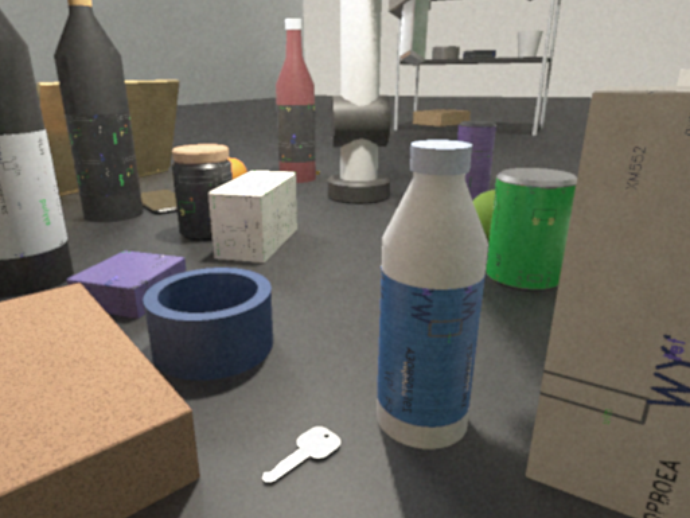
is the bottle at x=296, y=111 further away than 200 cm from cam
(yes/no) -> no
is the key at x=308, y=448 further away than 20 cm from cam
(yes/no) -> yes
is the surface at x=678, y=268 further away than 40 cm from cam
(yes/no) -> no
is the box at x=127, y=280 further away than 20 cm from cam
(yes/no) -> yes
is the jar at x=195, y=185 further away than 130 cm from cam
(yes/no) -> no
is the surface at x=15, y=259 further away than 78 cm from cam
(yes/no) -> no
how far the box at x=127, y=280 from the jar at x=195, y=185 -> As the crow flies, the box at x=127, y=280 to the jar at x=195, y=185 is 20.0 cm.
What's the z-distance of the surface at x=323, y=450 from the camera? -> The surface at x=323, y=450 appears at a camera distance of 27.7 cm.
